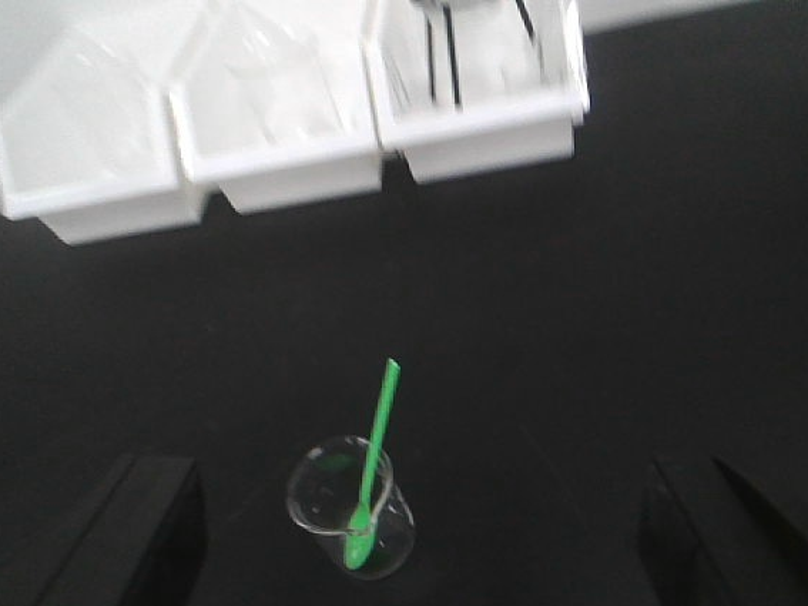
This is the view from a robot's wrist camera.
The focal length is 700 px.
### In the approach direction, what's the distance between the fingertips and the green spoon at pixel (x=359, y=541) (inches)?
6.3

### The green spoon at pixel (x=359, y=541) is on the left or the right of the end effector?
left

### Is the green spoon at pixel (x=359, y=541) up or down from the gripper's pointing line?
down

